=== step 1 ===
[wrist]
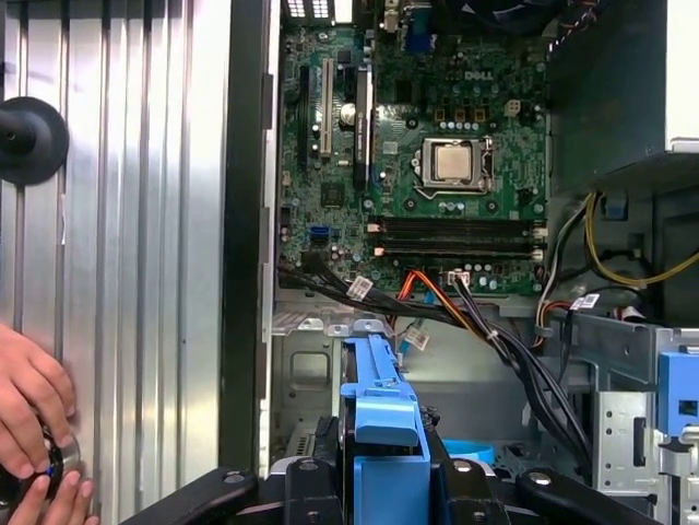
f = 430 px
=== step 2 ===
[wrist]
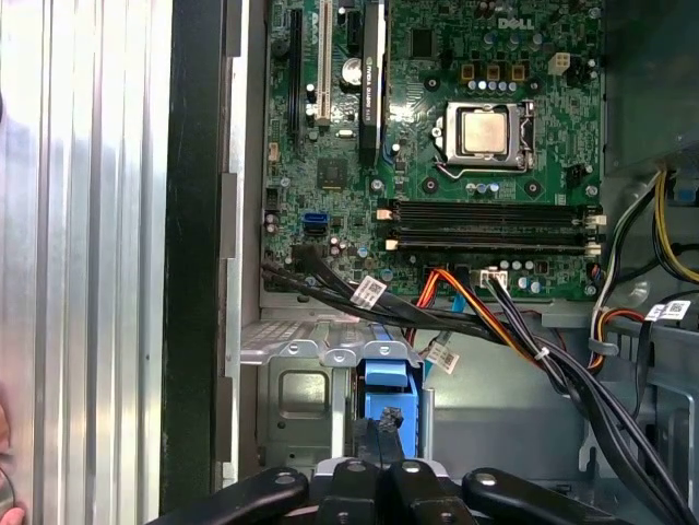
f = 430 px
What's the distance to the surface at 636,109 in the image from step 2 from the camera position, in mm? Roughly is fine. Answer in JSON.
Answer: {"answer_mm": 292}
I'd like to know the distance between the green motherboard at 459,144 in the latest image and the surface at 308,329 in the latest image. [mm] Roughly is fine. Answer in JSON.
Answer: {"answer_mm": 172}
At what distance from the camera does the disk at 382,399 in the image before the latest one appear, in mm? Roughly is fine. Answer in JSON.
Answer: {"answer_mm": 125}
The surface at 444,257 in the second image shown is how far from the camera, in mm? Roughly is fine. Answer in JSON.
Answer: {"answer_mm": 310}
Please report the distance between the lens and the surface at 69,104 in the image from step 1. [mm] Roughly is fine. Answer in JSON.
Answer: {"answer_mm": 415}
